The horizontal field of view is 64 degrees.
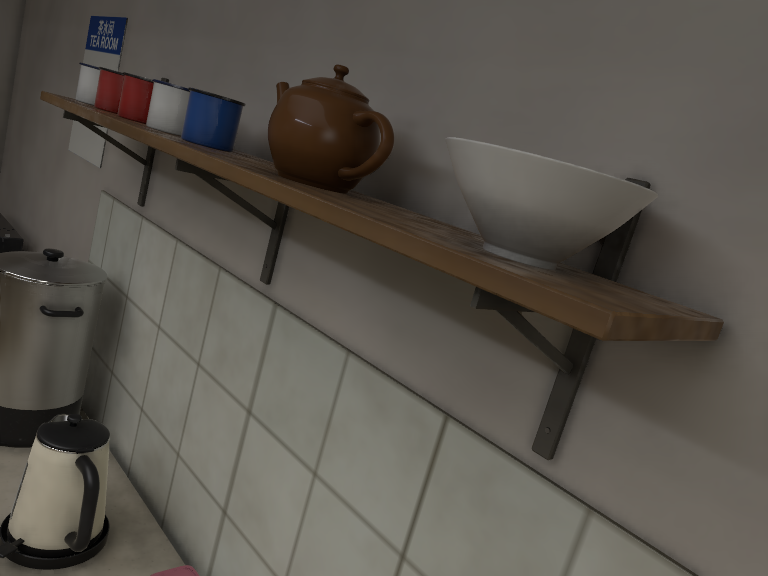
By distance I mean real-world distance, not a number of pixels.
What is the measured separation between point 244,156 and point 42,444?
1.972ft

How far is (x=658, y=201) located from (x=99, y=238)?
1.464 meters

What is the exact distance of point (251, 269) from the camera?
3.608ft

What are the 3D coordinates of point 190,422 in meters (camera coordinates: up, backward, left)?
(-0.266, -1.212, 0.382)

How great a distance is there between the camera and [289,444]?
3.193 ft

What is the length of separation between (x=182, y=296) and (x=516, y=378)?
0.815 m

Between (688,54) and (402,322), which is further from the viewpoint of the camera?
(402,322)

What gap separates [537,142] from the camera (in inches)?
27.06

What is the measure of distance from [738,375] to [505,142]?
1.151 feet

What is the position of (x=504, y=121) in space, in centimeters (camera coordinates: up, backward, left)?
(19.6, -72.2, -14.2)

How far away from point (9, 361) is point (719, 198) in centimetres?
136.8

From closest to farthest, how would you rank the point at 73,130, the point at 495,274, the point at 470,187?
the point at 495,274
the point at 470,187
the point at 73,130

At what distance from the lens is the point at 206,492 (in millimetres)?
1151

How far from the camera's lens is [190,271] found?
1250 millimetres

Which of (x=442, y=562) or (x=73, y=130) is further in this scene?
(x=73, y=130)

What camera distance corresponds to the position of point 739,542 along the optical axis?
0.520 meters

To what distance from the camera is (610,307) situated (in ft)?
1.317

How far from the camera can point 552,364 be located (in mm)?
657

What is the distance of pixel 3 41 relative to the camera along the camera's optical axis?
7.831 ft

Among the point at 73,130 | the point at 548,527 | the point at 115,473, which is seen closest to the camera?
the point at 548,527

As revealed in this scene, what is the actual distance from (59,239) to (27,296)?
27.14 inches

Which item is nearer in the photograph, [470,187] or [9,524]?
[470,187]

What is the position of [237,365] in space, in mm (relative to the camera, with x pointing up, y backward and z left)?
(-139, -1099, 262)
